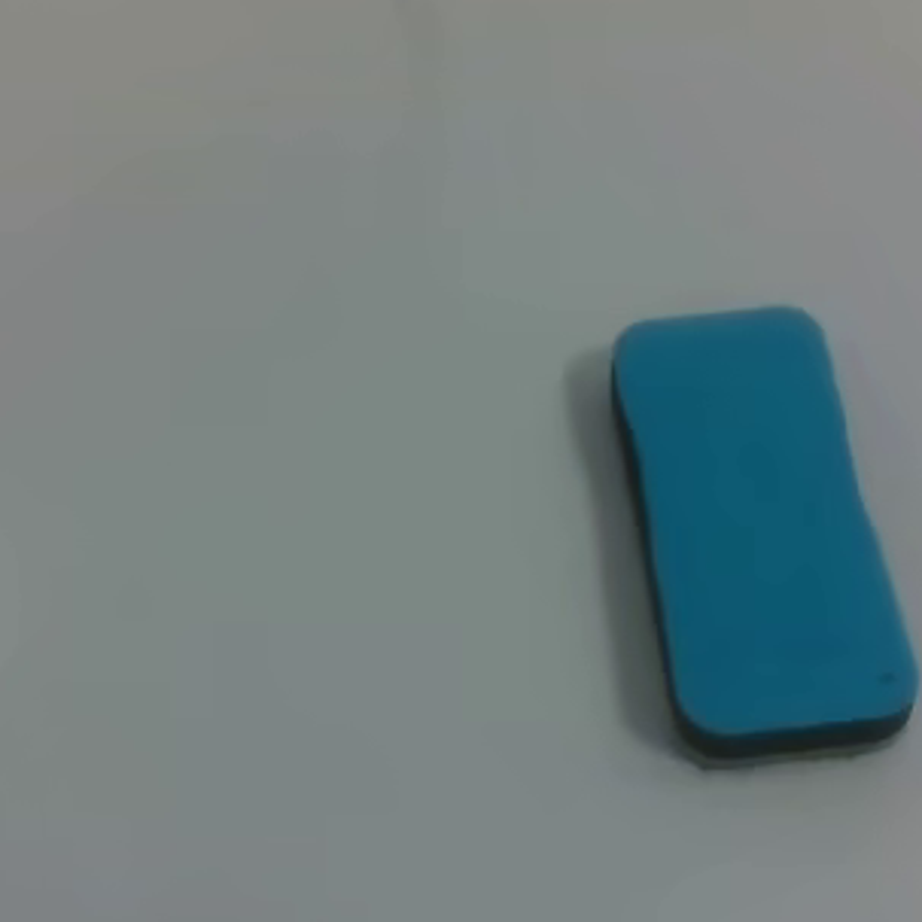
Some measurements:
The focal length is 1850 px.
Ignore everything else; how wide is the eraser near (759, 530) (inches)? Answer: 1.9 inches
